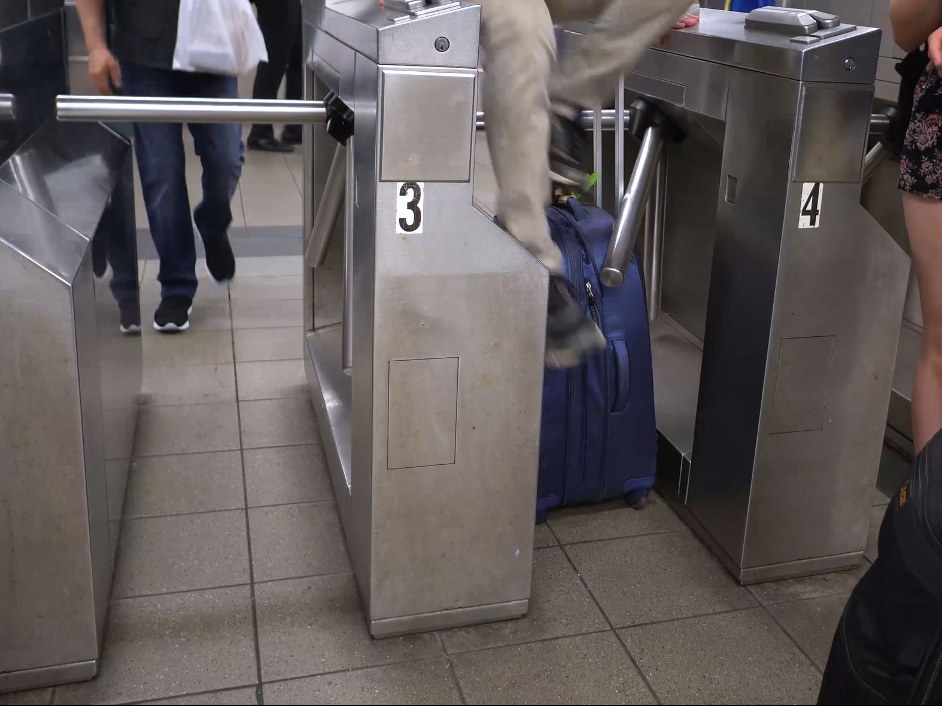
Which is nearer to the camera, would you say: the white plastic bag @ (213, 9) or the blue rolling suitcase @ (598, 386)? blue rolling suitcase
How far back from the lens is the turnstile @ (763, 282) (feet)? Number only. 7.4
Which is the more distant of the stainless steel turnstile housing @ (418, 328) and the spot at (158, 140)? spot at (158, 140)
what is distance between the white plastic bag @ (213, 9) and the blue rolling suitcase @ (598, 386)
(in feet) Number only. 4.5
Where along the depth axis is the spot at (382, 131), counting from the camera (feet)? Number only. 6.1
